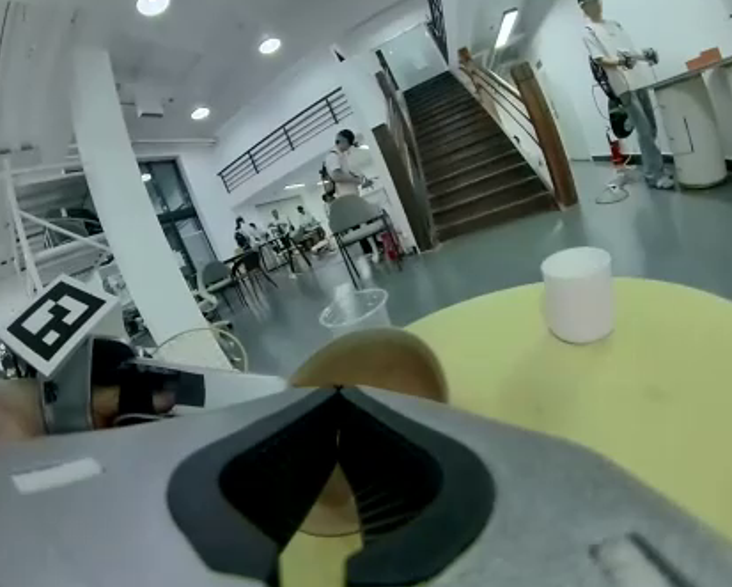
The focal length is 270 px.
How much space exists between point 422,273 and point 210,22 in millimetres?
6145

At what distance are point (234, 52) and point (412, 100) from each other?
420.1cm

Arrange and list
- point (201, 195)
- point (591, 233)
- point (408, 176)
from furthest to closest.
point (201, 195) → point (408, 176) → point (591, 233)

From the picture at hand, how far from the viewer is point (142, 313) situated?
1.174m

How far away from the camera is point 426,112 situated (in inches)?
156.81

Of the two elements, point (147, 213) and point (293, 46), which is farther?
point (293, 46)

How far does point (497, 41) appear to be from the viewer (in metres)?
2.714

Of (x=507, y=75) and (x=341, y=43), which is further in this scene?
(x=341, y=43)

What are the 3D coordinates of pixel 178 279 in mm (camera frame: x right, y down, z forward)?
(-1030, -53, 1274)

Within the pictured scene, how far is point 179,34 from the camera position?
2.988 metres

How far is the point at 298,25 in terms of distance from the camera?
160.05 inches

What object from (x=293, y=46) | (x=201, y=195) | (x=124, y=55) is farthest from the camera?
(x=201, y=195)

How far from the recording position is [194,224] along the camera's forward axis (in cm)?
657.4

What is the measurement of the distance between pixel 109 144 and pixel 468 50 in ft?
15.171

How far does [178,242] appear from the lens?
6.256 metres

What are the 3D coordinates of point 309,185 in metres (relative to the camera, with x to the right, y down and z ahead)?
(-1.435, -2.748, 6.349)

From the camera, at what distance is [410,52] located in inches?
203.18

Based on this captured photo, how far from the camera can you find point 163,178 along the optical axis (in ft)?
19.331

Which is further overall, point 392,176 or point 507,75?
point 507,75

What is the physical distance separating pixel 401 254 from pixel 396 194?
0.605 meters

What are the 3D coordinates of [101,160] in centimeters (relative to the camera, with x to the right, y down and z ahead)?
(-141.3, -66.7, 92.6)

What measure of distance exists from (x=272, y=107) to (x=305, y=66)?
1402mm

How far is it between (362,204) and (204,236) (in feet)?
21.890
